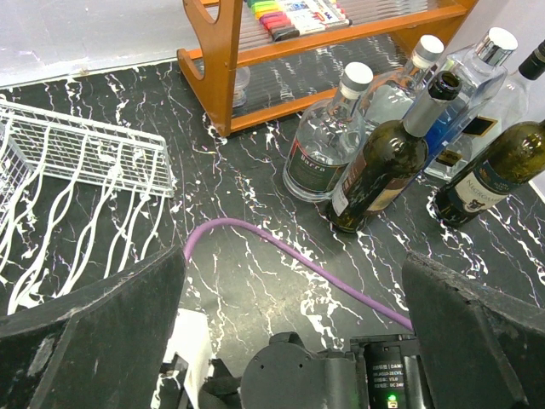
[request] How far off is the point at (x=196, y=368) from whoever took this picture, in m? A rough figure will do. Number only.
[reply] 0.29
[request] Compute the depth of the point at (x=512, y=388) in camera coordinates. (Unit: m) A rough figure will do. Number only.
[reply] 0.07
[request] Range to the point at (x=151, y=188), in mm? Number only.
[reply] 554
